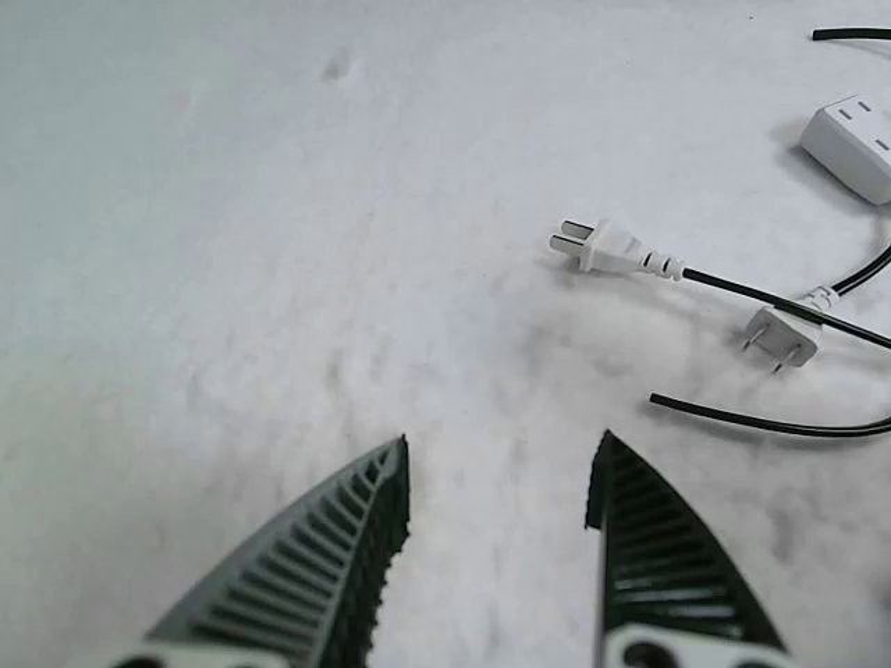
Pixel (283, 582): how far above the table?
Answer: about 10.8 centimeters
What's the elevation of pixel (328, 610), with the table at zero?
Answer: about 11.0 centimeters
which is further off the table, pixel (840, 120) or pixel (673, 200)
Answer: pixel (840, 120)
